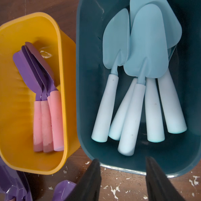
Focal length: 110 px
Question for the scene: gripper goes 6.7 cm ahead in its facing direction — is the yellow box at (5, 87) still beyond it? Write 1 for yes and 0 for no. 1
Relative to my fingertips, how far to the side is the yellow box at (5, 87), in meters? left: 0.243
